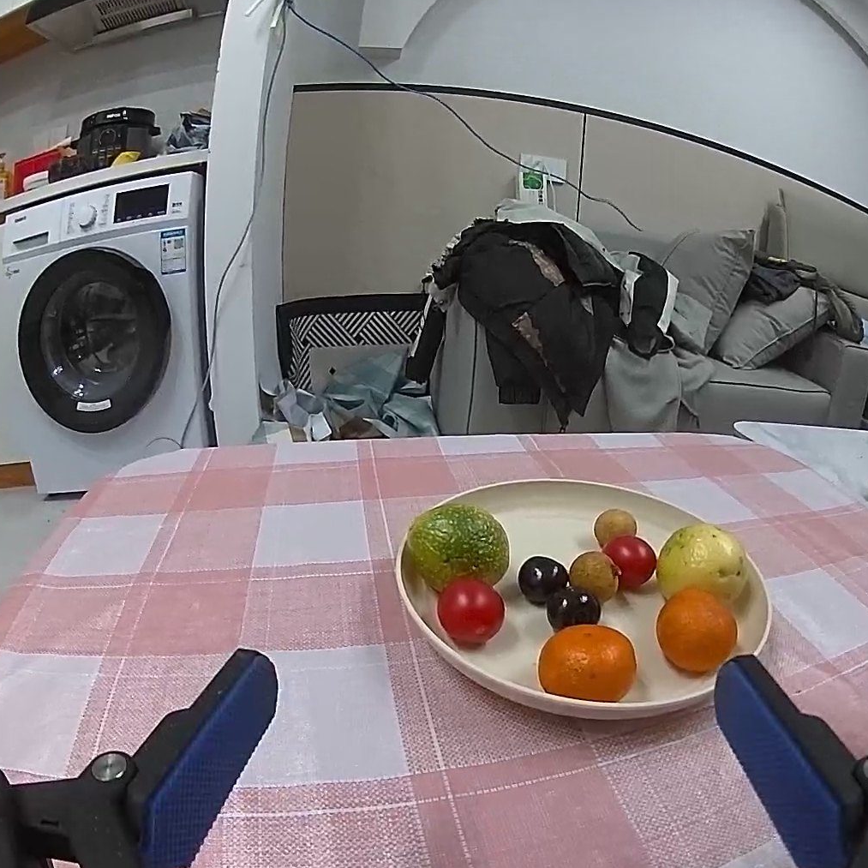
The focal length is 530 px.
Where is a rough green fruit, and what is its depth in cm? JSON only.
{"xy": [454, 542], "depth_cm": 24.5}
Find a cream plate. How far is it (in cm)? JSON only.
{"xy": [544, 516], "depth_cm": 33.9}
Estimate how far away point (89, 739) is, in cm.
15.5
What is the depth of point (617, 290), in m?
1.24
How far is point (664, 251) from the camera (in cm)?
159.2
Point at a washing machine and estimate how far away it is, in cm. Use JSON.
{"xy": [102, 268], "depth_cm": 87.8}
